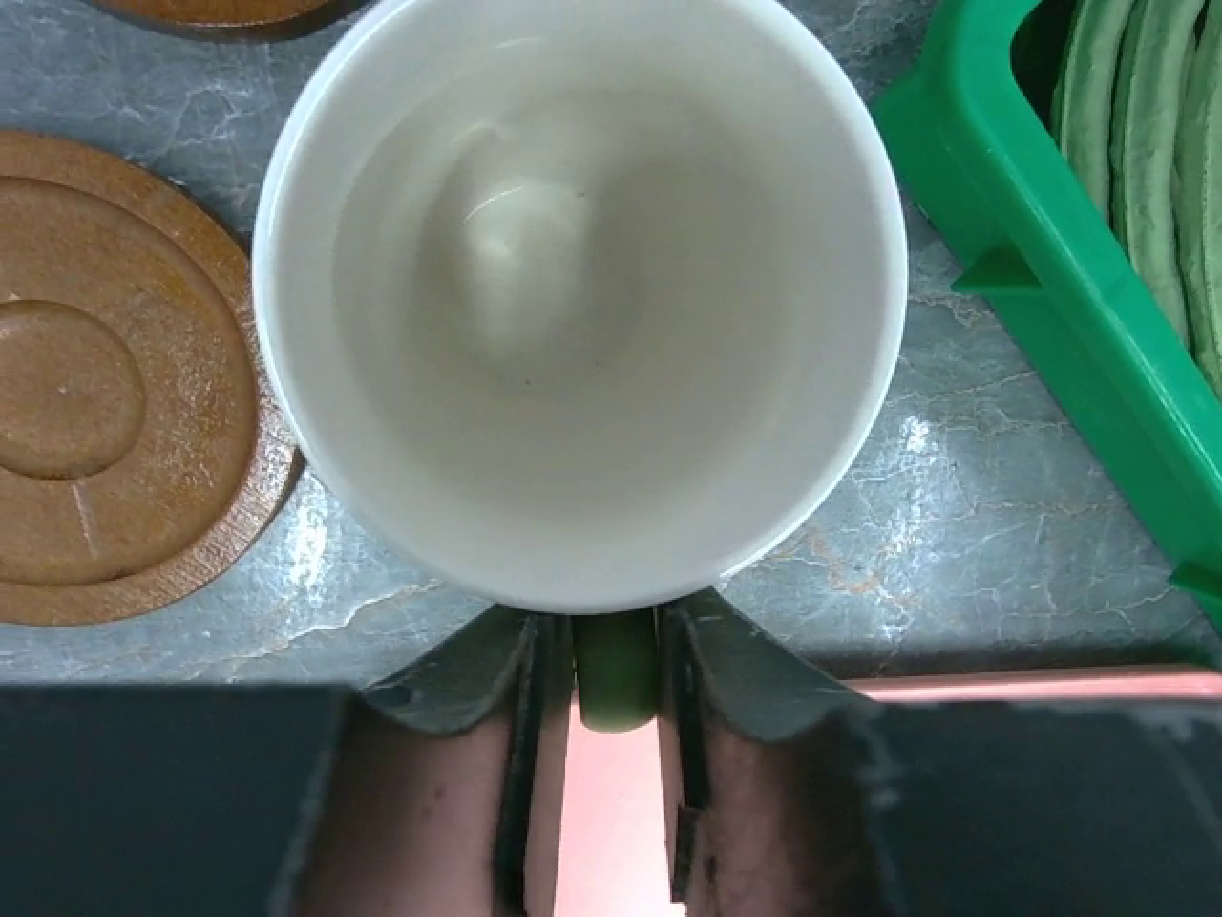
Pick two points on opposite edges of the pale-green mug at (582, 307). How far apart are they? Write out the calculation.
Real size: about 8.4 cm
Edges: (256, 307), (905, 307)
Size in pixels = 905 - 256 = 649 px
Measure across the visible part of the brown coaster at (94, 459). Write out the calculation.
Real size: about 10.0 cm
Edges: (147, 172), (147, 610)
Size in pixels = 610 - 172 = 438 px
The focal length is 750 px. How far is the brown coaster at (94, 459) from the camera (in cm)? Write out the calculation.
Depth = focal length * real size / size in pixels = 750 * 10.0 / 438 = 17.1 cm
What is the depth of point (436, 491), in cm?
10.7
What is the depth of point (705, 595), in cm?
11.2
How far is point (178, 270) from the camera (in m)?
0.166
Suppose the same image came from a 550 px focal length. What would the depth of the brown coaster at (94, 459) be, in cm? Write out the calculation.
Depth = focal length * real size / size in pixels = 550 * 10.0 / 438 = 12.6 cm
